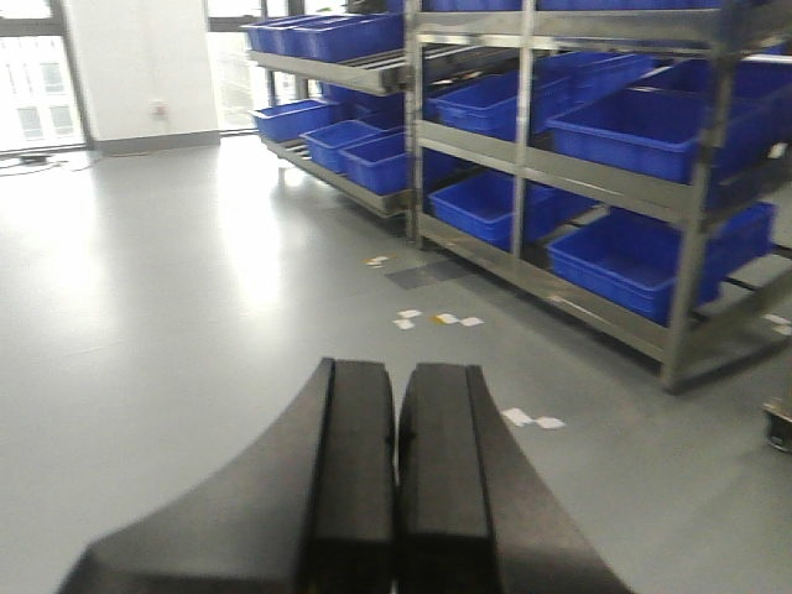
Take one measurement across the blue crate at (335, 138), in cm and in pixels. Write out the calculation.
True size ≈ 31.6 cm
Edge pixels: (314, 161), (354, 120)
Apparent size = √((354 - 314)² + (161 - 120)²) = 57 px
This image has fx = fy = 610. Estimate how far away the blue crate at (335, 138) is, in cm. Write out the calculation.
Distance from the camera = focal length · true size / apparent size = 610 · 31.6 / 57 = 338.2 cm
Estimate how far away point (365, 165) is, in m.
2.630
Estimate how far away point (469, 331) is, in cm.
197.4
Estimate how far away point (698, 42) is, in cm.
135.6
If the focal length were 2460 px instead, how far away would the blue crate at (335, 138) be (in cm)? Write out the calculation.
Distance from the camera = focal length · true size / apparent size = 2460 · 31.6 / 57 = 1363.8 cm
